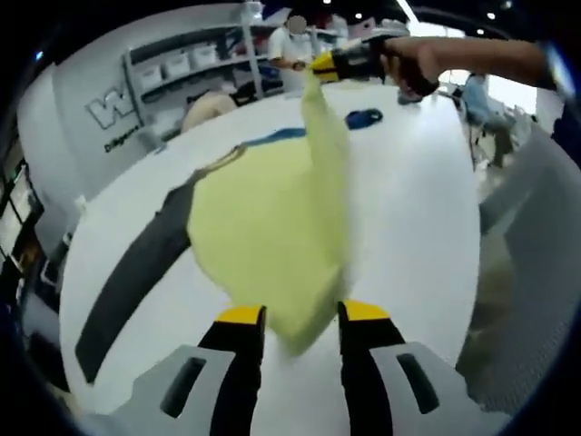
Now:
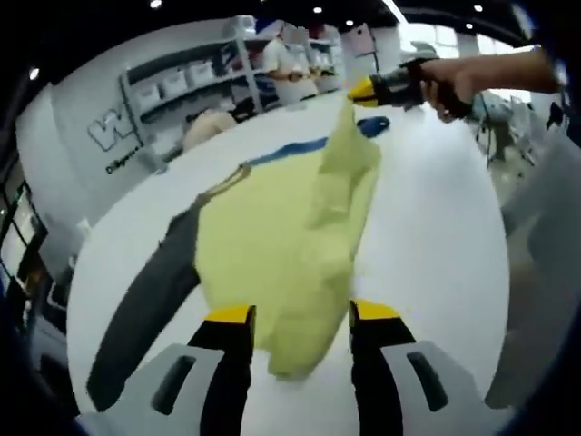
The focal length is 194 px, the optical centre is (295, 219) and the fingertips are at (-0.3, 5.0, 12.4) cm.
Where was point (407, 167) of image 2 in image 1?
[396, 159]
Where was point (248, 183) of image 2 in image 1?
[241, 162]
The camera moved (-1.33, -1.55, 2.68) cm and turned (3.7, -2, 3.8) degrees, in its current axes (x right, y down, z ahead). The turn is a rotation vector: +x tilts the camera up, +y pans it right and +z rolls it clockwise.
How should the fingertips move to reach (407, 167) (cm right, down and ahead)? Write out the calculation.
In image 1: (396, 159)
Lens distortion: too large to triangulate
Depth ≈ 26.7 cm
Right of the camera ≈ 18.0 cm
Down from the camera ≈ -8.3 cm
From the fingertips = (right, down, depth) − fingertips = (18.0, -8.3, 26.7) − (-0.3, 5.0, 12.4) = (18.3, -13.3, 14.3) cm
If I closed now, would that point be between the fingertips? no
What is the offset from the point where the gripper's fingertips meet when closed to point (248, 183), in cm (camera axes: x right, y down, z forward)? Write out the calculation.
In image 1: (241, 162)
Lens distortion: small
With the camera's turn undone = (241, 162) rotated by (-3.7, 2, -3.8) degrees = (246, 179)
Shift in y = 179 − 183 = -4 px, too small to triangulate
Depth ≈ 32.8 cm
Right of the camera ≈ -8.2 cm
Down from the camera ≈ -6.1 cm
From the fingertips = (right, down, depth) − fingertips = (-8.2, -6.1, 32.8) − (-0.3, 5.0, 12.4) = (-7.9, -11.1, 20.4) cm
If I closed now, would that point be between the fingertips? no
